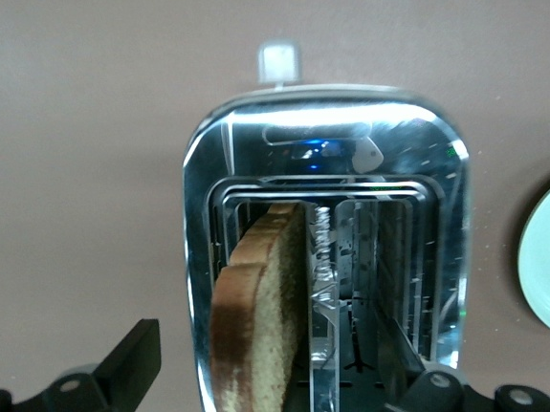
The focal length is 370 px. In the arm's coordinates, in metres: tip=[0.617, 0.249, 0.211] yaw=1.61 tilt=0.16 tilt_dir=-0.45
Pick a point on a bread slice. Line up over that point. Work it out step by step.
Bread slice: pixel (259, 314)
Spot straight below the gripper: (278, 294)
Offset right in the picture ≈ -0.006 m
Offset up in the picture ≈ 0.002 m
Picture right, in the arm's axes = (cos(yaw), sin(yaw)) = (cos(1.61), sin(1.61)) = (-0.039, 0.999)
Picture up, in the arm's axes = (-sin(yaw), cos(yaw)) = (-0.999, -0.039)
Move = offset right * picture right + offset up * picture up = -0.006 * (-0.039, 0.999) + 0.002 * (-0.999, -0.039) = (-0.002, -0.006) m
New position = tip + move = (0.617, 0.249) + (-0.002, -0.006) = (0.615, 0.243) m
Distance to move = sqrt((-0.002)^2 + (-0.006)^2) = 0.006 m
Lined up before moving (within 0.02 m)? 0.006 < 0.02, so yes
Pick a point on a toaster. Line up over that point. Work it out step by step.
Toaster: pixel (372, 159)
Spot straight below the gripper: (278, 294)
Offset right in the picture ≈ 0.047 m
Offset up in the picture ≈ 0.068 m
Picture right, in the arm's axes = (cos(yaw), sin(yaw)) = (cos(1.61), sin(1.61)) = (-0.039, 0.999)
Picture up, in the arm's axes = (-sin(yaw), cos(yaw)) = (-0.999, -0.039)
Move = offset right * picture right + offset up * picture up = 0.047 * (-0.039, 0.999) + 0.068 * (-0.999, -0.039) = (-0.070, 0.044) m
New position = tip + move = (0.617, 0.249) + (-0.070, 0.044) = (0.547, 0.293) m
Distance to move = sqrt((-0.070)^2 + 0.044^2) = 0.083 m
Lined up before moving (within 0.02 m)? 0.083 >= 0.02, so no
